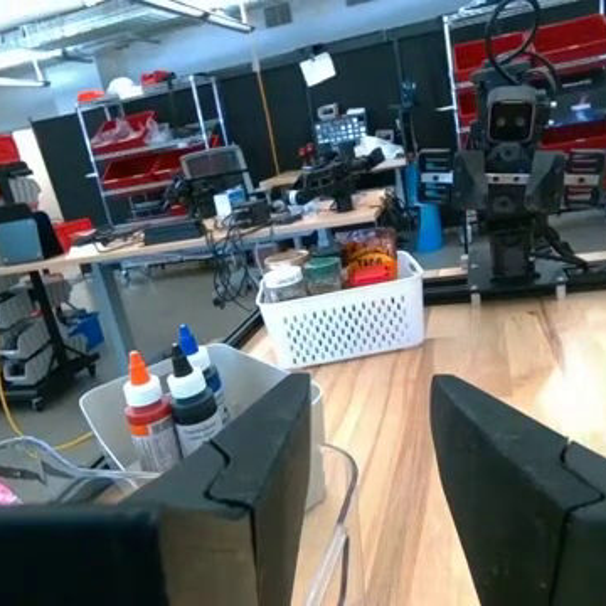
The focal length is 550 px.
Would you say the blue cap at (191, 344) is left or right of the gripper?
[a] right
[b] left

b

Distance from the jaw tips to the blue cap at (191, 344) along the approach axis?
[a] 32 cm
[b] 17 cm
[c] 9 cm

a

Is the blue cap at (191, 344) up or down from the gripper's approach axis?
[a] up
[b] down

b

